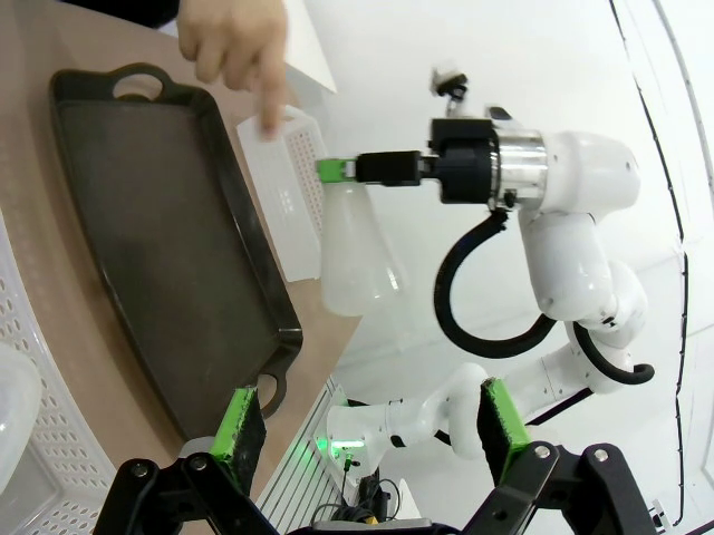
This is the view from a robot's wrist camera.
Seen from the camera, the spot at pixel column 470, row 154 lies at a depth of 37 cm.
The range from the camera to the spot at pixel column 500, row 283 is 166 cm.
Looking at the spot at pixel column 379, row 68 and the spot at pixel column 250, row 176, the one further back is the spot at pixel column 379, row 68.
